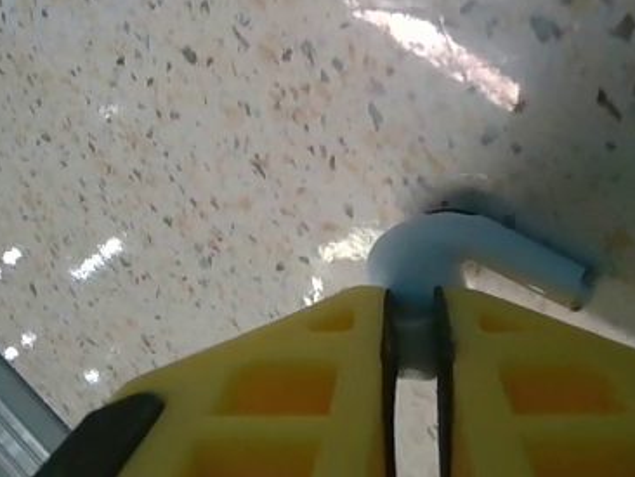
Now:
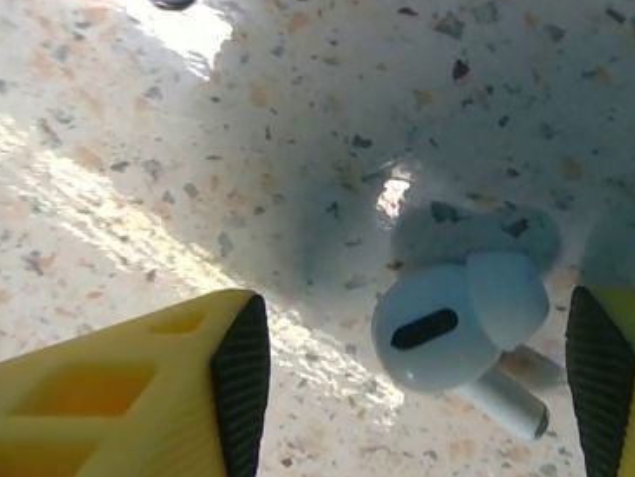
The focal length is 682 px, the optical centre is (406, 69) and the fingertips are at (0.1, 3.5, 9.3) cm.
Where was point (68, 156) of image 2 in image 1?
[254, 55]
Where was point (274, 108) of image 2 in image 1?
out of view
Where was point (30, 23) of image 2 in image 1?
out of view
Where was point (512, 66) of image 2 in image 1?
out of view
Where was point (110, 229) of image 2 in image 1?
[295, 121]
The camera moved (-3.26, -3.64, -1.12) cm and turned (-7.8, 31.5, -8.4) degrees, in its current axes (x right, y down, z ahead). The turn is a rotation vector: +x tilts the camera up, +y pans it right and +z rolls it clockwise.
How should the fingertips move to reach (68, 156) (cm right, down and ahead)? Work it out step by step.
In image 1: (254, 55)
Lens distortion: small
Corrected for the turn = (254, 55) rotated by (7.8, -31.5, 8.4) degrees = (-247, -129)
Disparity in x = -247 - 68 = -315 px
Pixels from centre = -247 - 406 = -653 px
Depth = (focal length * move right - pixels from centre * move ahead) / disparity = (682 * (-3.26) - (-653) * (-1.12)) / (-315) = (-2223.32 - 731.36) / (-315) = -2954.68 / (-315) = 9.4 cm
Right of the camera = (x - centre x) * depth / focal length = (68 - 406) * 9.4 / 682 = -4.7 cm
Down from the camera = (y - centre y) * depth / focal length = (156 - 69) * 9.4 / 682 = 1.2 cm
From the fingertips = (right, down, depth) - fingertips = (-4.7, 1.2, 9.4) - (0.1, 3.5, 9.3) = (-4.8, -2.3, 0.1) cm
Between the fingers? no
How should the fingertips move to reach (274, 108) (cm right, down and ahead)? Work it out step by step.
In image 1: out of view, so can't triangulate
Estimated depth: about 8.8 cm
Right of the camera = (x - centre x) * depth / focal length = (274 - 406) * 8.8 / 682 = -1.7 cm
Down from the camera = (y - centre y) * depth / focal length = (108 - 69) * 8.8 / 682 = 0.5 cm
From the fingertips = (right, down, depth) - fingertips = (-1.7, 0.5, 8.8) - (0.1, 3.5, 9.3) = (-1.8, -3.0, -0.5) cm
Between the fingers? no
